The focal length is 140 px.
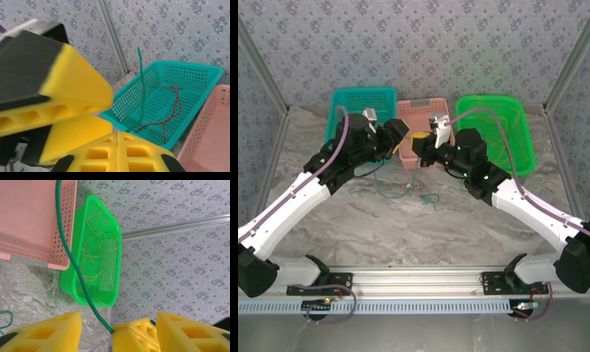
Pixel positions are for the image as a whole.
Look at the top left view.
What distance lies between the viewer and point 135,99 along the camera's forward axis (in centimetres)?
55.7

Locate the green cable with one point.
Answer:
[143, 95]

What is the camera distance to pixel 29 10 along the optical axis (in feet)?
1.719

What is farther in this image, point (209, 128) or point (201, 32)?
point (201, 32)

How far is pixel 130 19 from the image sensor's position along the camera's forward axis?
633mm

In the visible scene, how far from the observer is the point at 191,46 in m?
0.500

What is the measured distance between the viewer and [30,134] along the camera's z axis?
0.123 m

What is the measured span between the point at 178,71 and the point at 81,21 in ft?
1.595

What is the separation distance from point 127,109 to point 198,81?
0.276 meters

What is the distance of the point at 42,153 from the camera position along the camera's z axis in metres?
0.112

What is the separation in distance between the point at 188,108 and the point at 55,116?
0.498 m

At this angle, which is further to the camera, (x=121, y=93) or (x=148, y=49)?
(x=148, y=49)

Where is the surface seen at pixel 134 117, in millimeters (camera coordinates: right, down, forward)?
(71, 120, 533)

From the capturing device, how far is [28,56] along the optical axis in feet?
0.223

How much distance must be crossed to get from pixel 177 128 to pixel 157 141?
74mm

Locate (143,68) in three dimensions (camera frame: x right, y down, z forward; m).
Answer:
(0.152, -0.094, 0.752)

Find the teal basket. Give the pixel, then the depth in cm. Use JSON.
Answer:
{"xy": [201, 71], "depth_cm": 47.8}

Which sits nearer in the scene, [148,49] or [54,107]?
[54,107]

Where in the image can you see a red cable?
(177, 102)

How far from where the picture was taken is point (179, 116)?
0.464m
